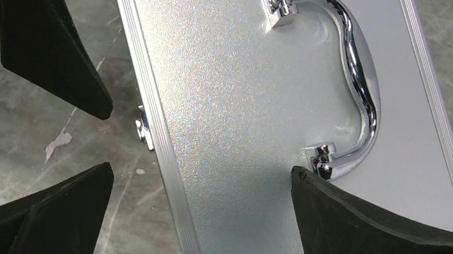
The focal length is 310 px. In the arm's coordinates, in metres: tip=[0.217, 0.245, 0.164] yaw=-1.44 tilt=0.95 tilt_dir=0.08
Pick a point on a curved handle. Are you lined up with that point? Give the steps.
Curved handle: pixel (331, 166)
Where the gripper would land if lowered straight down: (198, 173)
Error right in the picture ≈ 0.063 m
Error up in the picture ≈ 0.003 m
Picture right, in the arm's axes = (cos(yaw), sin(yaw)) = (cos(-1.44), sin(-1.44)) = (0.130, -0.991)
Picture up, in the arm's axes = (-sin(yaw), cos(yaw)) = (0.991, 0.130)
Move = error right · picture right + error up · picture up = 0.063 · (0.130, -0.991) + 0.003 · (0.991, 0.130) = (0.011, -0.062) m
Target = tip + move = (0.217, 0.245) + (0.011, -0.062) = (0.228, 0.183) m
Distance to move = √(0.011² + (-0.062)²) = 0.063 m
Lined up (within 0.02 m)? 0.063 ≥ 0.02, so no
